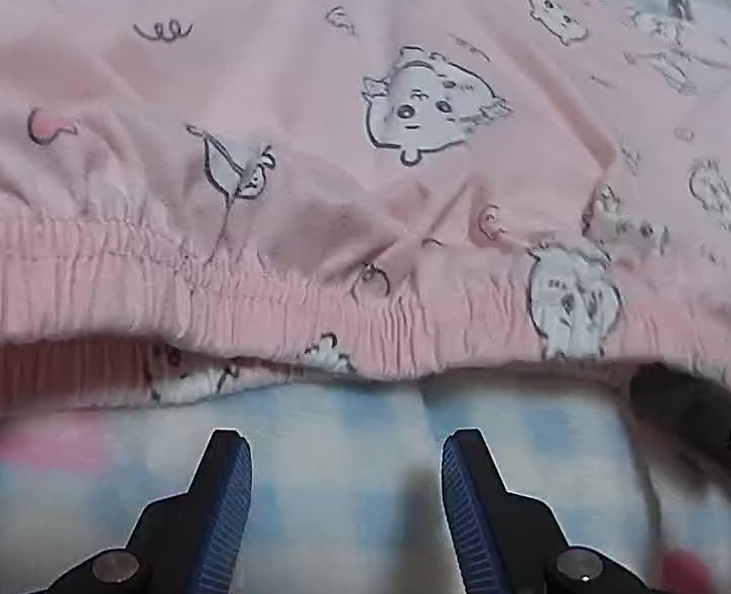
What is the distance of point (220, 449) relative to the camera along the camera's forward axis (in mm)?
103

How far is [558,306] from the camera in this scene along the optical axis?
0.516ft

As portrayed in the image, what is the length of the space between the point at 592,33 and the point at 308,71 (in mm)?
187

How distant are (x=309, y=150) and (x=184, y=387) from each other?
68mm

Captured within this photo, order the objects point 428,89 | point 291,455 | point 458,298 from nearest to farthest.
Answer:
point 291,455 < point 458,298 < point 428,89

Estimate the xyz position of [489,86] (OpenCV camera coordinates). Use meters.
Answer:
(0.043, -0.072, 0.201)

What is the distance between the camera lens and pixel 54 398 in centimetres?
10.3

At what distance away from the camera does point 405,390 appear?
142mm

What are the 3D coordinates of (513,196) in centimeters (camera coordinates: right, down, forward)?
(4.4, -3.0, 18.0)

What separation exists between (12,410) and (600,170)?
0.196 meters

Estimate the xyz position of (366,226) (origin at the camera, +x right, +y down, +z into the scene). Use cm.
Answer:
(0.0, -1.6, 14.4)

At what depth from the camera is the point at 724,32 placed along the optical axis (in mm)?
348

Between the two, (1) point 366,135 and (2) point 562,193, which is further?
(2) point 562,193

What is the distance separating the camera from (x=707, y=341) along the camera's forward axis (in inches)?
6.79

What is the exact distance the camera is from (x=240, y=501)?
0.100 m

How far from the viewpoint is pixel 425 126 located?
176 mm

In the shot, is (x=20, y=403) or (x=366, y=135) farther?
(x=366, y=135)

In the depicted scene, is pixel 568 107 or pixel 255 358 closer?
pixel 255 358

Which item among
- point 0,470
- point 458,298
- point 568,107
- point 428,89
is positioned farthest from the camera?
point 568,107

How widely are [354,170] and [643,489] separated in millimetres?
124

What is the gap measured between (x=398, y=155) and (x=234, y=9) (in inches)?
2.52

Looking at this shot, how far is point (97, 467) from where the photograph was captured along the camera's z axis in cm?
10.3

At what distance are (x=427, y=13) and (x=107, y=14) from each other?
0.120 metres
